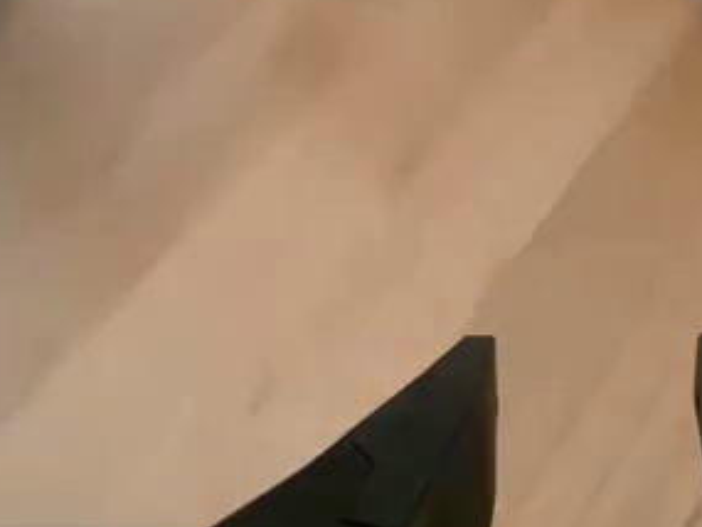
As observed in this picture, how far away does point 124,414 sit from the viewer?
0.258 m

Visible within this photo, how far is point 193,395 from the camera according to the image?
0.259 m

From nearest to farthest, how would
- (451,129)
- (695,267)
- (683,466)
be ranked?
(683,466) < (695,267) < (451,129)

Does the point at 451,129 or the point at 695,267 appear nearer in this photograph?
the point at 695,267

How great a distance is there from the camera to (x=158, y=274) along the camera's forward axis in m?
0.275

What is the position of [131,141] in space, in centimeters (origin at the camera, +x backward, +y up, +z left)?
(-29.4, 4.2, 7.3)

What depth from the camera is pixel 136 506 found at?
248 millimetres

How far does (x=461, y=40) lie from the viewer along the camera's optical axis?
0.304 meters

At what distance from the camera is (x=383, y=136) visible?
0.290 meters

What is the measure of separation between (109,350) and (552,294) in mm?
141

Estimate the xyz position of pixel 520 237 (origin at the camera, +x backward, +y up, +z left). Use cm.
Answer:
(-27.1, 0.9, -5.9)

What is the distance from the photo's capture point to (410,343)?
26.0cm

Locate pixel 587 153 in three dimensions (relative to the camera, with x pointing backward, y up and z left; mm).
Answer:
(-283, 40, -87)

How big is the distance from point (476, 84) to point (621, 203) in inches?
2.80

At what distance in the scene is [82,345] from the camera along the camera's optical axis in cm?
26.7

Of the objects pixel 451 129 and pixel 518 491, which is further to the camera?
pixel 451 129

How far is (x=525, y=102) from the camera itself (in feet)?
0.960

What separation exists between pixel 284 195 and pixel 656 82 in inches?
5.81

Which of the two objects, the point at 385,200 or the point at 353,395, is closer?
the point at 353,395

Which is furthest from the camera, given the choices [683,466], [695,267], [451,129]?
[451,129]

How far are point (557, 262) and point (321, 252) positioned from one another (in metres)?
0.080

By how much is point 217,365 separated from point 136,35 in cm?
13.1

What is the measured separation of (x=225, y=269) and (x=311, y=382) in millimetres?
48
